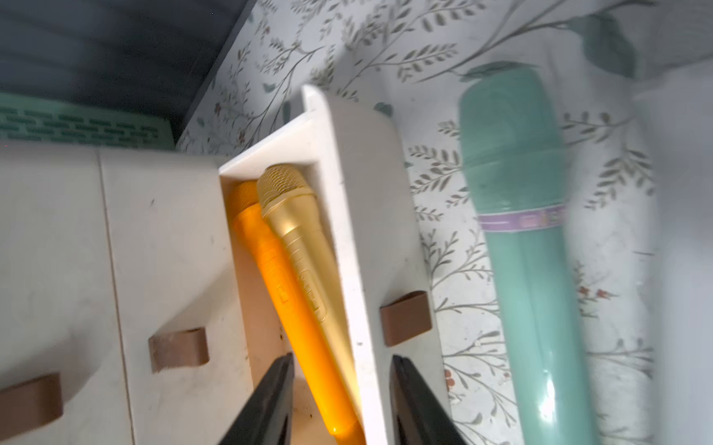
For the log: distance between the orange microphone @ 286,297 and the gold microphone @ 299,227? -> 6.3 centimeters
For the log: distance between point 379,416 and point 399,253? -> 8.5 centimeters
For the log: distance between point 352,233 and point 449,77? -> 12.0 centimeters
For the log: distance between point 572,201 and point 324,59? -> 21.8 centimeters
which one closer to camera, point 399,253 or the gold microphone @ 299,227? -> point 399,253
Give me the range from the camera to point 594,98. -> 14.4 centimeters
